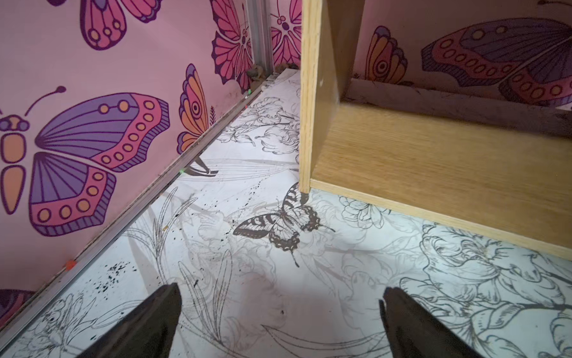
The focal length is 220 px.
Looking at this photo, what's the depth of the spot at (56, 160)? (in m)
0.208 m.
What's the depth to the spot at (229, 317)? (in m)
0.160 m.
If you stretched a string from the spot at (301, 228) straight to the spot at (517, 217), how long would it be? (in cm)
17.8 cm.
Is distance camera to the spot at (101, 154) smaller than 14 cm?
Nope.
